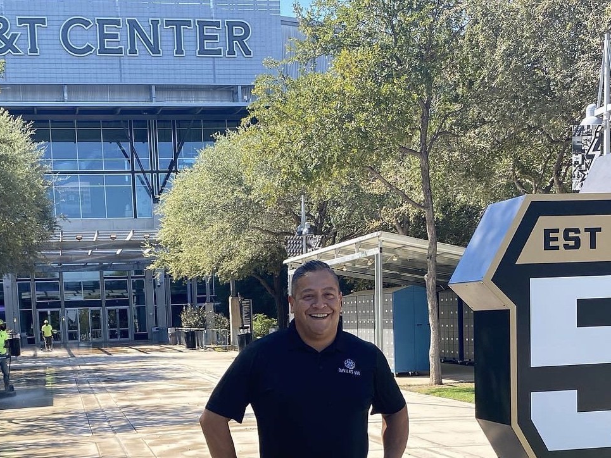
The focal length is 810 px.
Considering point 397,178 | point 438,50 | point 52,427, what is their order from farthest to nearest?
point 397,178
point 438,50
point 52,427

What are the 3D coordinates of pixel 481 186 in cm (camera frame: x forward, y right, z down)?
(1906, 419, -100)

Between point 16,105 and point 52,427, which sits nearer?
point 52,427

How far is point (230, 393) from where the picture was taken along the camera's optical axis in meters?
3.36

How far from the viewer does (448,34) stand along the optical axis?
1538 cm

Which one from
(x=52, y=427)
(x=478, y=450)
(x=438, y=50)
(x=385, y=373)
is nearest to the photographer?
(x=385, y=373)

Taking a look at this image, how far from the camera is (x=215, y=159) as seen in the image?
30.4 metres

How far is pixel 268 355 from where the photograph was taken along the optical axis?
3.33m

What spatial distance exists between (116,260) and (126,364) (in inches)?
874

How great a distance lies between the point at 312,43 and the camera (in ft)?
51.2

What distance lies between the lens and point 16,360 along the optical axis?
3352 cm

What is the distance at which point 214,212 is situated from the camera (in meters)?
28.8

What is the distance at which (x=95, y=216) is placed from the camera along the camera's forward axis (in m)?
55.6

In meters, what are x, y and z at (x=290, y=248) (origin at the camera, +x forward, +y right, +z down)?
(22.61, -0.41, 0.54)

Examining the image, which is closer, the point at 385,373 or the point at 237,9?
the point at 385,373

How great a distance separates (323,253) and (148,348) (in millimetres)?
25619

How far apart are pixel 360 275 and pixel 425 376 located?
3515 millimetres

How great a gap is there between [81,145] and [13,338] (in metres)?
22.6

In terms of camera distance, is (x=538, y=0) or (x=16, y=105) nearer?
(x=538, y=0)

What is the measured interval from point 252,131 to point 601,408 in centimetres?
1260

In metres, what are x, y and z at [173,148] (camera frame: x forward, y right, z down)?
(57.05, -9.33, -5.65)

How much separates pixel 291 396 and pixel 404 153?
14.1 metres

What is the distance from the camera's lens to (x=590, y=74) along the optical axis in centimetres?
1419
